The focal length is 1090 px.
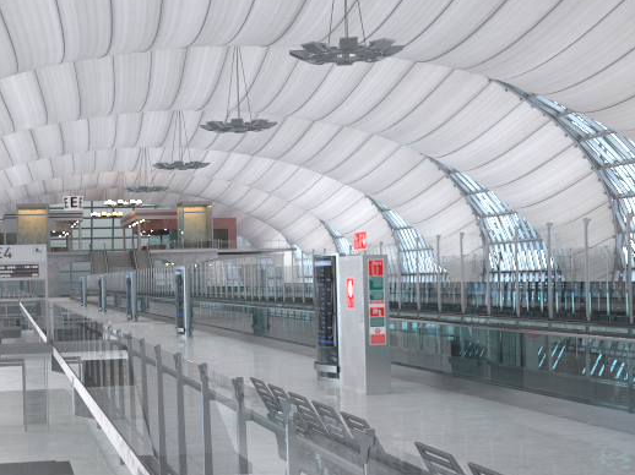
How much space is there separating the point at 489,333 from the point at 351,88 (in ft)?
165

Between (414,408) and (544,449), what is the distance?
10.4 feet

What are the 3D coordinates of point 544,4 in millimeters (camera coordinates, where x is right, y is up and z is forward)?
(8991, 9292, 44959)

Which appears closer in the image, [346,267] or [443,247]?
[346,267]

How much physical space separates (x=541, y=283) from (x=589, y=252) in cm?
135

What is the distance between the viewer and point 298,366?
18756mm

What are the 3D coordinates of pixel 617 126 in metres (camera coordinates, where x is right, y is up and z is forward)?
(14.06, 5.20, 53.37)

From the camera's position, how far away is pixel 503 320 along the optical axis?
16.1 m

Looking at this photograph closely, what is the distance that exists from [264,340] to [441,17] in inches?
975

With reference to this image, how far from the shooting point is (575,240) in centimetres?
1465

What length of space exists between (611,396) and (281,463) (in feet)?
23.6

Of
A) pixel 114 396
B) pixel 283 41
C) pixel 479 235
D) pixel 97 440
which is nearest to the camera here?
pixel 114 396

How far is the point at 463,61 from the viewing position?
165 feet

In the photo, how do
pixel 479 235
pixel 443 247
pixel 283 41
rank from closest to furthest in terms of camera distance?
pixel 479 235 → pixel 443 247 → pixel 283 41

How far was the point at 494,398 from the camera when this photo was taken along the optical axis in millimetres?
13234

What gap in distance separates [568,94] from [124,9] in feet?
70.2

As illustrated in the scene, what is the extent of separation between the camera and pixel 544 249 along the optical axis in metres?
15.4

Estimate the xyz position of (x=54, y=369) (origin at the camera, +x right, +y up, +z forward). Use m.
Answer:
(-6.95, -3.49, 28.20)

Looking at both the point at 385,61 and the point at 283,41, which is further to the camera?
the point at 385,61

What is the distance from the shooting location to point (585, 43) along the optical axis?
4702cm

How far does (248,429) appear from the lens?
5.07m

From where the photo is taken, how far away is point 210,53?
58574 mm

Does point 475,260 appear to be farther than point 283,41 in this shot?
No
